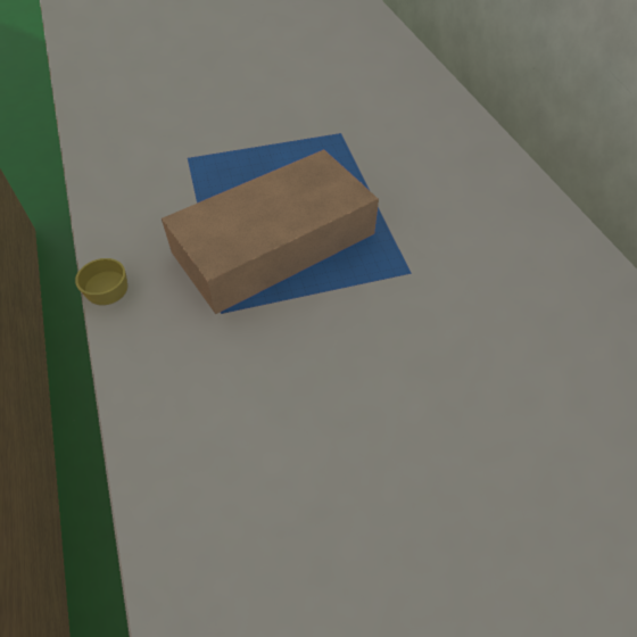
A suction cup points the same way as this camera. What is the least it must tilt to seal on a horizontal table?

36°

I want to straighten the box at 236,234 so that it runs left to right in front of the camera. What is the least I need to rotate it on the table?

35°

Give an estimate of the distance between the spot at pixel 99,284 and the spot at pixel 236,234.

16 cm

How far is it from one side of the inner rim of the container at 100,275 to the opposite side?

5 cm

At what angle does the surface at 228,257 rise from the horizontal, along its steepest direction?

0°

